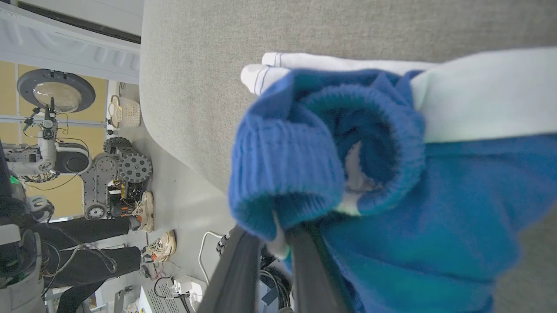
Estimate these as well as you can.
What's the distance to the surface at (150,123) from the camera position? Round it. 42 cm
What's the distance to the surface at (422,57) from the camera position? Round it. 10 cm
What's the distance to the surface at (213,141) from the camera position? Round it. 25 cm
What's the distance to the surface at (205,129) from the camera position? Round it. 26 cm
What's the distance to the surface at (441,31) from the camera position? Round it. 10 cm
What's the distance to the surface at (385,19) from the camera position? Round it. 11 cm
